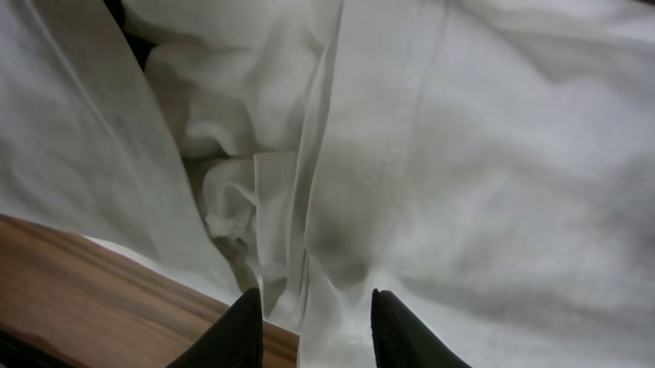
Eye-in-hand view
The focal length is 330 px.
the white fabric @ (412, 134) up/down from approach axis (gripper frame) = 0.041 metres up
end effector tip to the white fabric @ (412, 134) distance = 0.060 metres
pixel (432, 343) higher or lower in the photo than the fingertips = lower
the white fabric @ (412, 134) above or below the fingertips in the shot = above
